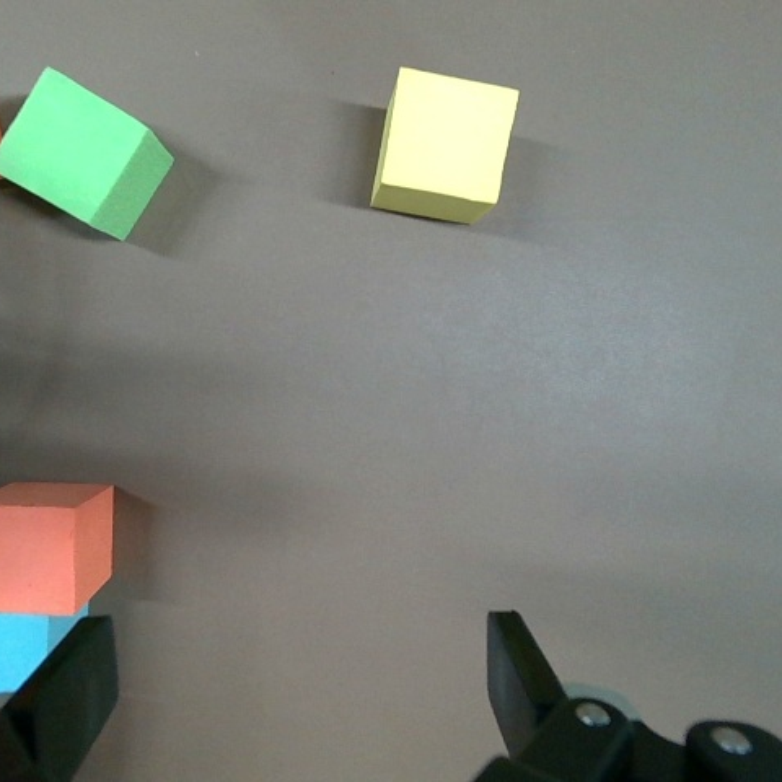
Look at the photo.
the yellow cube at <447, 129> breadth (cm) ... 6
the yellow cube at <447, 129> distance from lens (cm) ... 33
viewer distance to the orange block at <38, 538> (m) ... 0.34
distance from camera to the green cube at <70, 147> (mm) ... 320
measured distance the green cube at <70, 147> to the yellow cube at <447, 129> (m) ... 0.19
